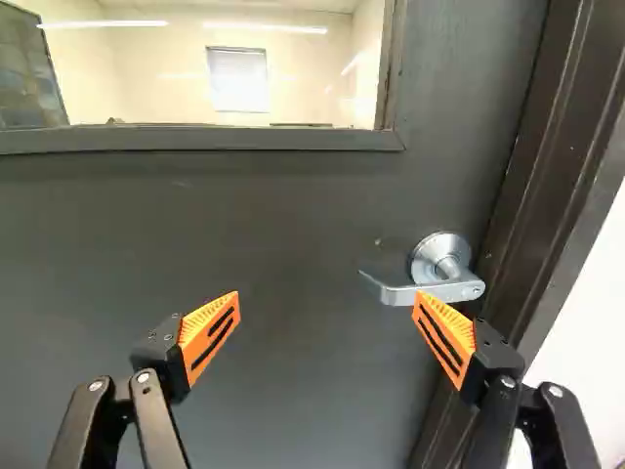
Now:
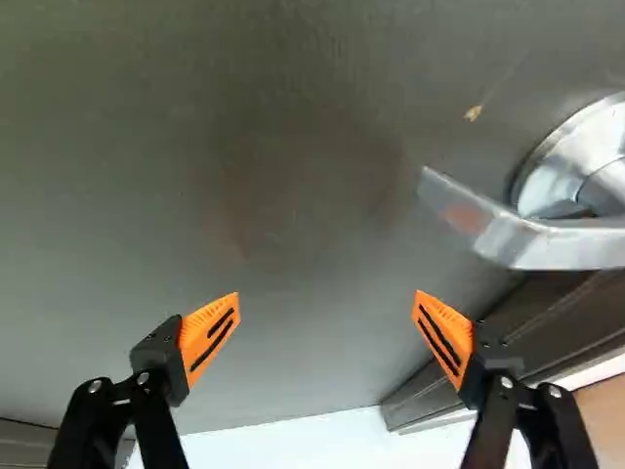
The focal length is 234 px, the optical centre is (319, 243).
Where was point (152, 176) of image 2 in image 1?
[249, 264]
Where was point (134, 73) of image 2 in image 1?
[257, 230]
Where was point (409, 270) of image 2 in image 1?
[371, 320]
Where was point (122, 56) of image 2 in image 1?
[256, 226]
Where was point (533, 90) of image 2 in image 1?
[399, 232]
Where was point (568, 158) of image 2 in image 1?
[425, 256]
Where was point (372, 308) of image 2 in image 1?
[353, 353]
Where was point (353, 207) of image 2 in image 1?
[334, 279]
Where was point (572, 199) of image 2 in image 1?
[434, 274]
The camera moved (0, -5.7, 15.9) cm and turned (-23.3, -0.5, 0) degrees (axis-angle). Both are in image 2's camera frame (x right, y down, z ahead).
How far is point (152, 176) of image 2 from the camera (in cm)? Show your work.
Match in image 1: (249, 264)
Lens distortion: small
Corrected for the turn = (249, 264) rotated by (23.3, 0.5, 0) degrees = (248, 166)
Shift in x = 248 - 152 = 96 px
Pixels from centre = 248 - 319 = -71 px
Depth = (focal length * move right - pixels from centre * move ahead) / shift = (234 * 0 - (-71) * 15.9) / 96 = (0 - (-1128.9)) / 96 = 1128.9 / 96 = 11.8 cm
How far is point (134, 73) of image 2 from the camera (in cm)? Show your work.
Match in image 1: (257, 230)
Lens distortion: small
Corrected for the turn = (257, 230) rotated by (23.3, 0.5, 0) degrees = (252, 127)
Shift in x = 252 - 134 = 118 px
Pixels from centre = 252 - 319 = -67 px
Depth = (focal length * move right - pixels from centre * move ahead) / shift = (234 * 0 - (-67) * 15.9) / 118 = (0 - (-1065.3)) / 118 = 1065.3 / 118 = 9.0 cm
